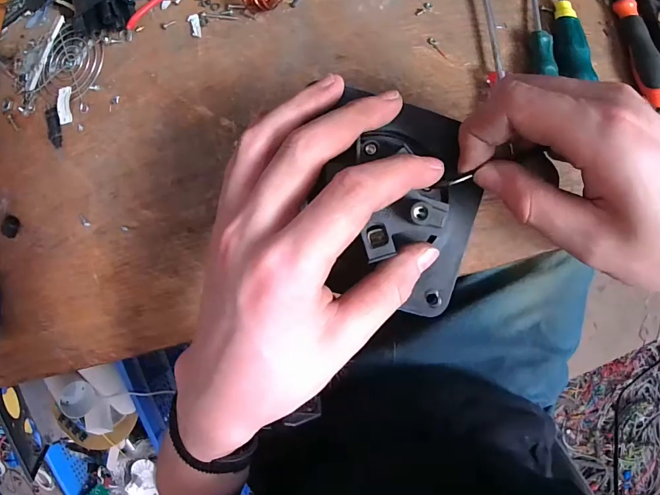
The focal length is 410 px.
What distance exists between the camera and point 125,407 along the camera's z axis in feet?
2.303

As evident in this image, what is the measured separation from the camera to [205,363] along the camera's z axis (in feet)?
0.598

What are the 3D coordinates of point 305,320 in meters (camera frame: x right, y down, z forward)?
(-0.010, 0.030, 0.165)

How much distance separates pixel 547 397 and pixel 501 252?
0.302 meters

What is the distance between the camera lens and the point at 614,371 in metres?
0.988

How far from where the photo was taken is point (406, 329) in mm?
466

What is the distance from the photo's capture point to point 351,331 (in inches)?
7.03

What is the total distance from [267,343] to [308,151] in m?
0.081

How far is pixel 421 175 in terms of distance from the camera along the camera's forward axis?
0.167 metres

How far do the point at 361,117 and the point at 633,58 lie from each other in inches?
11.22

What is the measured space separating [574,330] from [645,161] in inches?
17.40

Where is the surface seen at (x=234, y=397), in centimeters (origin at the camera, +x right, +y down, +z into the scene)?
(-4.6, 6.9, 17.6)

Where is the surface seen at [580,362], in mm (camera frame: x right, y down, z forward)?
(745, 336, 1002)

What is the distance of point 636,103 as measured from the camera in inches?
4.72

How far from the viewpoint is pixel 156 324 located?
0.307 m

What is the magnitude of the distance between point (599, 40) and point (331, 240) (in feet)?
1.045

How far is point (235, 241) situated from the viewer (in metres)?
0.166

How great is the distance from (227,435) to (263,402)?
0.036 metres
